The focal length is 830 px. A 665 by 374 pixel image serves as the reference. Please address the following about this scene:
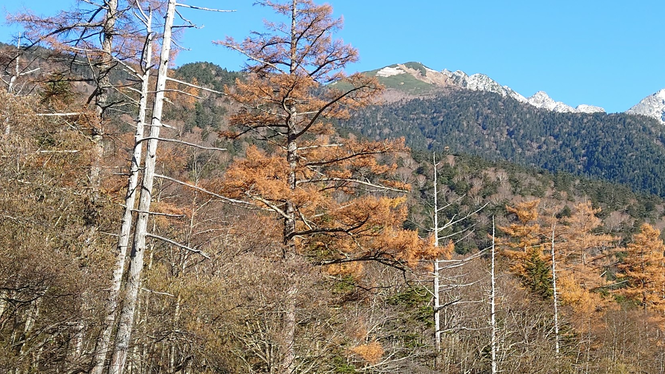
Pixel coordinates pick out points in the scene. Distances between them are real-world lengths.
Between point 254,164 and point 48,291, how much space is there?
11667 mm

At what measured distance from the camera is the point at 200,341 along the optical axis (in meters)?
19.1

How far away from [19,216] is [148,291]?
357 centimetres

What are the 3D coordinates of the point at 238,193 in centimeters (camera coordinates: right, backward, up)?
(-286, -2632, -22)

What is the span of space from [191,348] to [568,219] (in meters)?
45.0

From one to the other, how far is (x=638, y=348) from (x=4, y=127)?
35.3 meters

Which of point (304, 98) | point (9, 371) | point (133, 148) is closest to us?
point (9, 371)

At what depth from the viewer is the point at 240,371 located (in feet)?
76.6

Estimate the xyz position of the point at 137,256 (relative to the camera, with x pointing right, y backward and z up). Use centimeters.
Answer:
(-371, -1635, -135)

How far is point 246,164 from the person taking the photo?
1059 inches

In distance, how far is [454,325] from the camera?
3388cm

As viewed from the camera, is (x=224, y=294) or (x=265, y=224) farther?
(x=265, y=224)

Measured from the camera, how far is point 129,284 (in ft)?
53.7

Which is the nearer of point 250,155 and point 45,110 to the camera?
point 45,110

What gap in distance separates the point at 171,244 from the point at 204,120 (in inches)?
2431

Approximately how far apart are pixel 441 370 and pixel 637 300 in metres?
25.2

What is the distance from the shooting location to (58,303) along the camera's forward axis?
16.2 meters

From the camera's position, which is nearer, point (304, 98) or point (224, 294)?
point (224, 294)

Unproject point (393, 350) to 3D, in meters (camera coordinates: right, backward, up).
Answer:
(2.08, -27.81, -5.52)

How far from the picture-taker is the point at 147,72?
59.0 feet

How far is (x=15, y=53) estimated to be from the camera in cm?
2153

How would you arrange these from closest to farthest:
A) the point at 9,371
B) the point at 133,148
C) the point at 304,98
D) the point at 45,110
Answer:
the point at 9,371 → the point at 133,148 → the point at 45,110 → the point at 304,98

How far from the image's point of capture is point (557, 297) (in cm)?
4307
